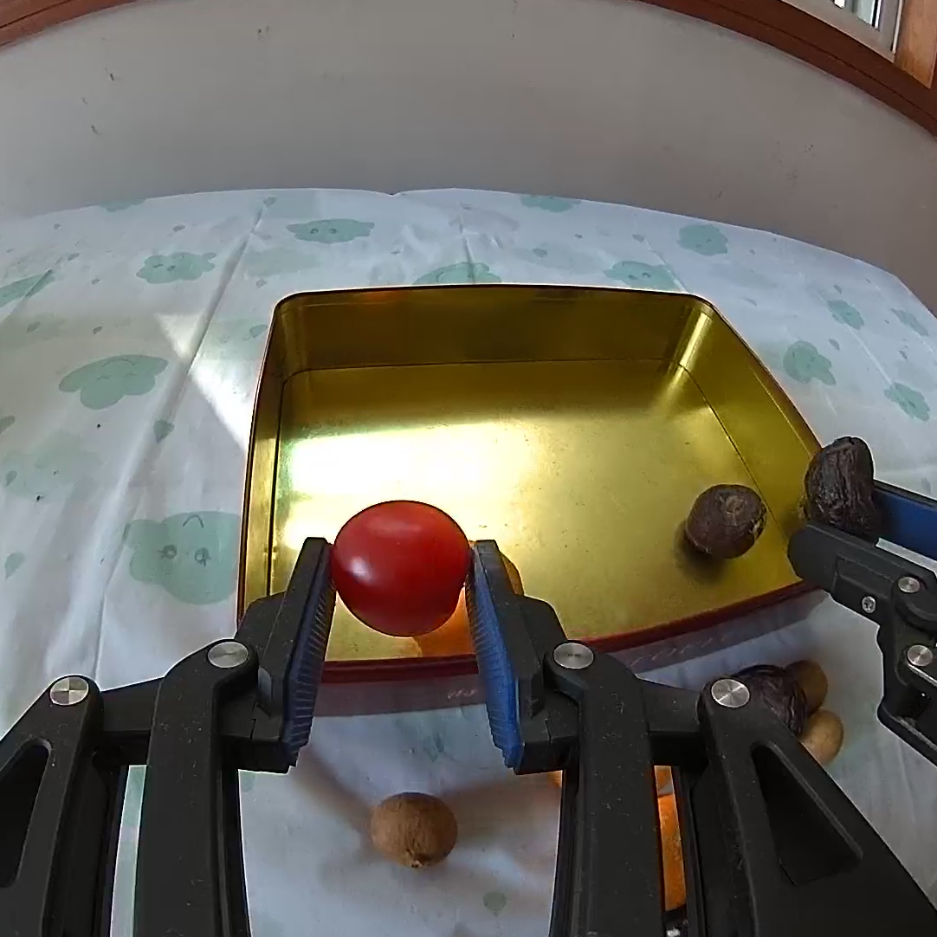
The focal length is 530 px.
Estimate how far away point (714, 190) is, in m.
0.556
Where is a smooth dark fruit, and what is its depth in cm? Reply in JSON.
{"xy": [724, 522], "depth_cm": 19.3}
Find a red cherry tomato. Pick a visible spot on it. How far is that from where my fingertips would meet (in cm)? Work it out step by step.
Where the fingertips would meet: at (397, 553), depth ~ 13.1 cm
Red cherry tomato: at (402, 557), depth ~ 10.7 cm
Ahead = object depth - fingertip depth = 10.7 - 13.1 = -2.4 cm
Right of the fingertips ~ 0.1 cm
Down from the fingertips ~ -0.6 cm
Straight-line distance = sqrt(ahead**2 + right**2 + down**2) = sqrt((-2.4)**2 + 0.1**2 + (-0.6)**2) = 2.5 cm
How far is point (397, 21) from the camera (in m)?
0.453
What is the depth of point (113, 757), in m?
0.062
